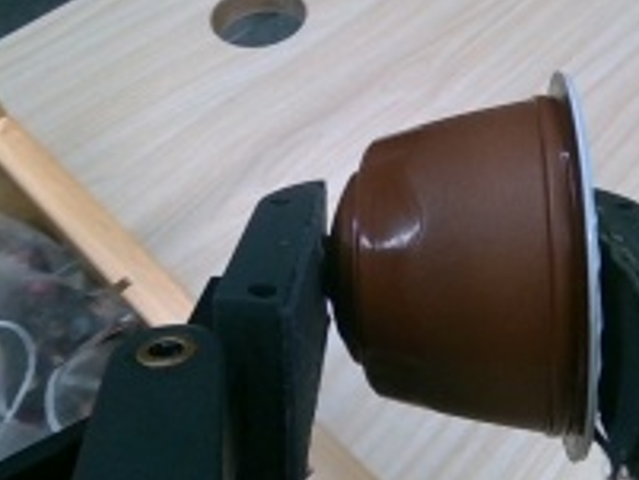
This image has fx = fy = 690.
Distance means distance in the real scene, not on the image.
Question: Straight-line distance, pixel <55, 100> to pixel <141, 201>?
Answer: Measured point to point, pixel <55, 100> and pixel <141, 201> are 8.2 cm apart.

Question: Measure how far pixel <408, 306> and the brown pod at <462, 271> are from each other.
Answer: distance from pixel <408, 306> to the brown pod at <462, 271> is roughly 0.8 cm

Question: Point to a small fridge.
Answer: There isn't a small fridge in this view.

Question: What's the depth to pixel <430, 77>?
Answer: Seen from the camera, pixel <430, 77> lies at a depth of 32.4 cm.

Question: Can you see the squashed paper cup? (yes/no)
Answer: no

